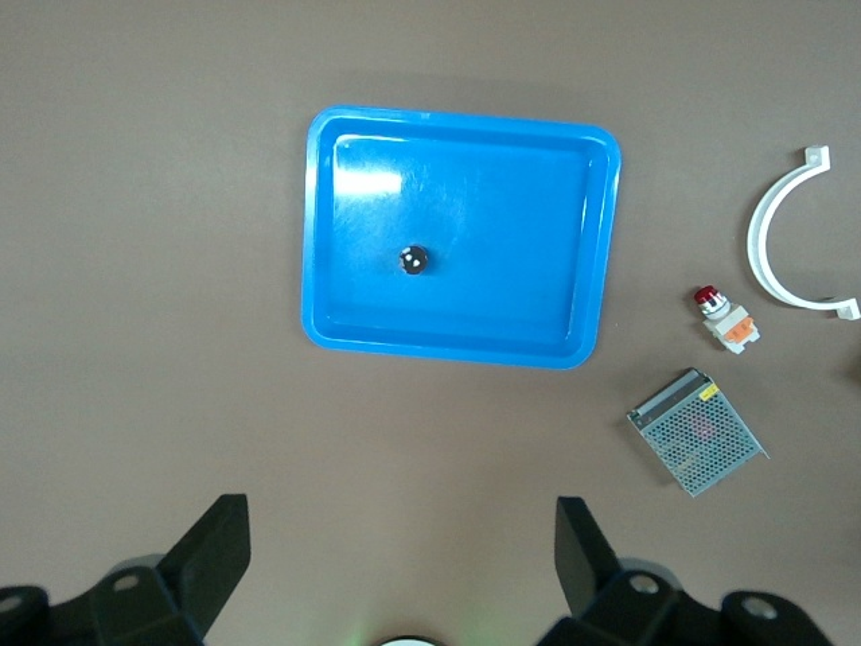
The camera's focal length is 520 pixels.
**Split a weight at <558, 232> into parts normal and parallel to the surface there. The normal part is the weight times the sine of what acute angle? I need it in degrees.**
89

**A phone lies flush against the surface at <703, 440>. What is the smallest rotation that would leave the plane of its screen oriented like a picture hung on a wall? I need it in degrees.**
88

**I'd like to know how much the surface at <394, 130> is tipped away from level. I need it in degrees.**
63

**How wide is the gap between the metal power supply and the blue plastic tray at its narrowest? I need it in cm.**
9.5

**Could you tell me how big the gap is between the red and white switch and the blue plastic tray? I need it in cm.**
11.1

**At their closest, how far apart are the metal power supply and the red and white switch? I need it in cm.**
3.7

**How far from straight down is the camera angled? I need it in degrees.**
11

